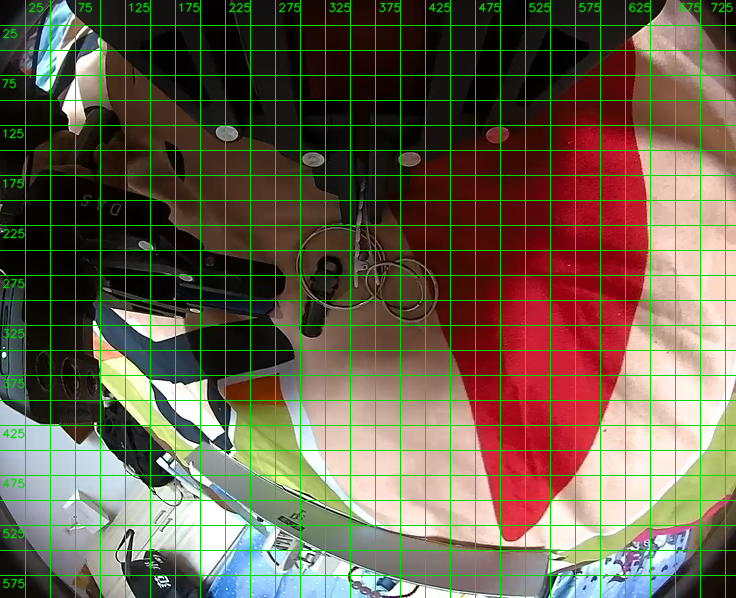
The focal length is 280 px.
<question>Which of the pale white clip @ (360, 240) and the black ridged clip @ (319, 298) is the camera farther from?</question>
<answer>The black ridged clip.</answer>
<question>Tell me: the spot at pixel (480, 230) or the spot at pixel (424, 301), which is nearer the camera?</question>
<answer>The spot at pixel (480, 230).</answer>
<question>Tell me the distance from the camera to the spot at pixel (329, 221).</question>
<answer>12.7 centimetres.</answer>
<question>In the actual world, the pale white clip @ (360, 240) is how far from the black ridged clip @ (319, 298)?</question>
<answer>4.1 centimetres.</answer>
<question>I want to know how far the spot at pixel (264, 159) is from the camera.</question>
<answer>11.3 centimetres.</answer>
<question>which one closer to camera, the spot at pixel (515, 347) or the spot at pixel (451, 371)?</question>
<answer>The spot at pixel (515, 347).</answer>
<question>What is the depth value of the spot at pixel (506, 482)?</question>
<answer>11.1 centimetres.</answer>
